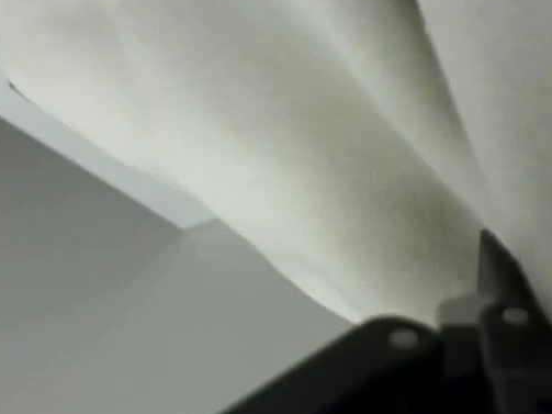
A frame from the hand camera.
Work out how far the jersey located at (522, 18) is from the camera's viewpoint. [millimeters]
About 142 mm

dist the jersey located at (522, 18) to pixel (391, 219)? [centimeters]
About 5.1 cm

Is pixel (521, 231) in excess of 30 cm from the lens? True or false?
False

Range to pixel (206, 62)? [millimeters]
About 188 mm

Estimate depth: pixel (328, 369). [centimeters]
About 11.2 cm

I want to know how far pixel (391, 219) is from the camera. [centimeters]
About 17.1 cm

